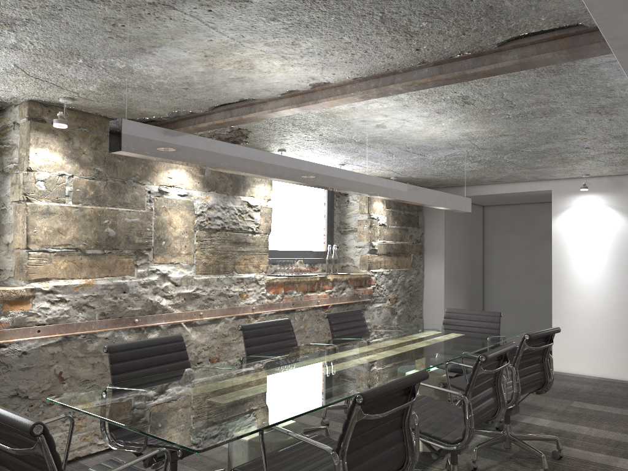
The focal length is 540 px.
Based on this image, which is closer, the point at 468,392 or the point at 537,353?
the point at 468,392

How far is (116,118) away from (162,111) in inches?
15.7

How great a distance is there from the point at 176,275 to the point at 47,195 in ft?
3.47

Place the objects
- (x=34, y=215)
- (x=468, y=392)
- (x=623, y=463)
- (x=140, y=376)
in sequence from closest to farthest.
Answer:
(x=468, y=392) → (x=140, y=376) → (x=34, y=215) → (x=623, y=463)

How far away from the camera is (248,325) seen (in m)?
3.41

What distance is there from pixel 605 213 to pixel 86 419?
5.33m

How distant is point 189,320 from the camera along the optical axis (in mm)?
3938

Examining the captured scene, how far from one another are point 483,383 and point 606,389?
3345 mm

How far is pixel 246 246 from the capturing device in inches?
177

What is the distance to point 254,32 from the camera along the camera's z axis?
214 centimetres

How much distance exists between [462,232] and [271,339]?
455cm

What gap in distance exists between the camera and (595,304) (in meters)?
5.84

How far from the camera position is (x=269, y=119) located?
3.54 meters

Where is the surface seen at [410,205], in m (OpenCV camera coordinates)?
(1.21, -0.38, 6.80)

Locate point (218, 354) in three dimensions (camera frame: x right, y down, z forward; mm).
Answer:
(-743, 930, 4238)

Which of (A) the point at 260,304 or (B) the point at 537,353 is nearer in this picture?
(B) the point at 537,353

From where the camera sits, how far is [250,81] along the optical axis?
2761 millimetres

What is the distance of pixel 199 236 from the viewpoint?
4094mm

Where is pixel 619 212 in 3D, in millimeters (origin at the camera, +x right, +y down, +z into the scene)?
(3218, -243, 5736)

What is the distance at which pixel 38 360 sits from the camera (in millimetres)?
3129

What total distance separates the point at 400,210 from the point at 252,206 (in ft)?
8.46

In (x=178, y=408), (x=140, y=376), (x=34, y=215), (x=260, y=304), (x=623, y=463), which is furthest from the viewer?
(x=260, y=304)
